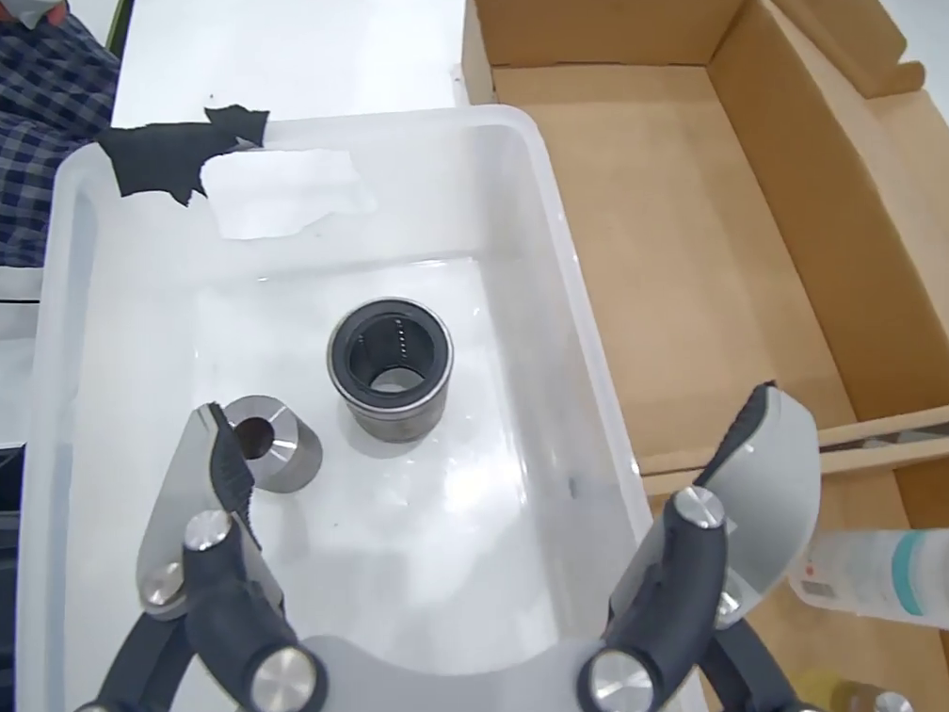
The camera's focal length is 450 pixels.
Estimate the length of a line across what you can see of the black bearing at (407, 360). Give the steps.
Physical size ≈ 4.9 cm
Edge pixels: (344, 401), (448, 334)
Size in the image = √((448 - 344)² + (401 - 334)²) = 124 px
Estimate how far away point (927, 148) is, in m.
0.37
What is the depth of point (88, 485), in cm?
14.9
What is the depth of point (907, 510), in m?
0.25
